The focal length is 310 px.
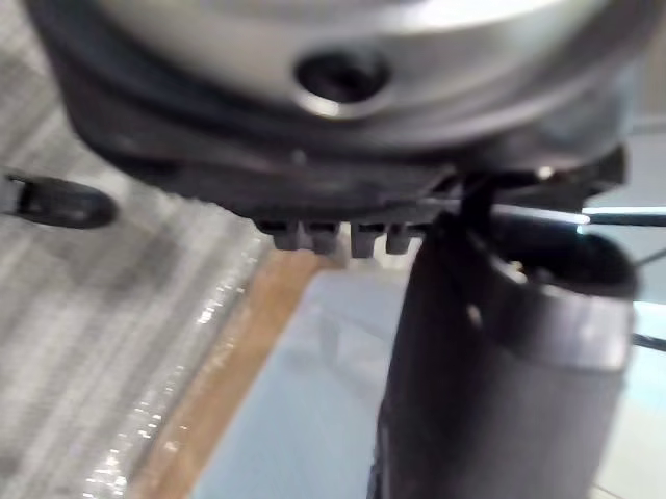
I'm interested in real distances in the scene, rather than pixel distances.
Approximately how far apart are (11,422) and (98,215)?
374 mm

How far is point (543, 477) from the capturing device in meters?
0.049

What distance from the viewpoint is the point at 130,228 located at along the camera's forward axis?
563 mm

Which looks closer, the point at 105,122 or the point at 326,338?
the point at 105,122

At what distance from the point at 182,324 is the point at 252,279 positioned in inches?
6.65

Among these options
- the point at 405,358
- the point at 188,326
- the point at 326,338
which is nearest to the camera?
the point at 405,358

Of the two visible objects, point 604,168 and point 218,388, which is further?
point 218,388

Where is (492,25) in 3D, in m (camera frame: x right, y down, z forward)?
(0.018, -0.030, 0.038)

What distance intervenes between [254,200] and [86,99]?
29 mm

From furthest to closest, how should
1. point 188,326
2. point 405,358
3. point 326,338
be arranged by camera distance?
1. point 188,326
2. point 326,338
3. point 405,358

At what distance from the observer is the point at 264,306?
60.3 cm

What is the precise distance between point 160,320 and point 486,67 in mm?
709

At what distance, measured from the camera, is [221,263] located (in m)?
0.678

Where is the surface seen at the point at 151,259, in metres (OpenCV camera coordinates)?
(-0.371, -0.012, 0.591)

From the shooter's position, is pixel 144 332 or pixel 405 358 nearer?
pixel 405 358

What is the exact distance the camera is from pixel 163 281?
61.1cm

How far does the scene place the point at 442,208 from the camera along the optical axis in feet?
0.218

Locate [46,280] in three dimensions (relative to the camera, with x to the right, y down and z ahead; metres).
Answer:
(-0.489, 0.023, 0.502)

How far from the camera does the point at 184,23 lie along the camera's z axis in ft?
0.124

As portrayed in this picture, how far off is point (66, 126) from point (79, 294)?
0.905 feet

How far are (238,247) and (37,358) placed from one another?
1.252ft

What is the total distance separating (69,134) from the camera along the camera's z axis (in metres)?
0.494

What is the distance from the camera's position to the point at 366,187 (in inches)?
2.32
